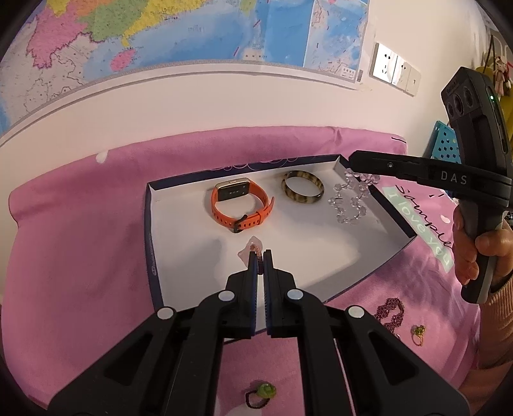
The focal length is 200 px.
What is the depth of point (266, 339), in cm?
13.6
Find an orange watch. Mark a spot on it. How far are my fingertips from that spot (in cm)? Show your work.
Where the fingertips would meet: at (258, 257), depth ~ 13.1 cm
Orange watch: at (236, 188), depth ~ 23.3 cm
Forward = object depth - fingertip depth = 23.3 - 13.1 = 10.2 cm
Right of the fingertips ~ -2.6 cm
Down from the fingertips ~ -5.6 cm
Total distance = sqrt(forward**2 + right**2 + down**2) = sqrt(10.2**2 + (-2.6)**2 + (-5.6)**2) = 11.9 cm
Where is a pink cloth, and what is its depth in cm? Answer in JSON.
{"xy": [96, 239], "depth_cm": 17.5}
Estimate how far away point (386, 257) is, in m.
0.205
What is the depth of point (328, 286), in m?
0.176
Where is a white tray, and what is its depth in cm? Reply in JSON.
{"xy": [191, 253], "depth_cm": 18.3}
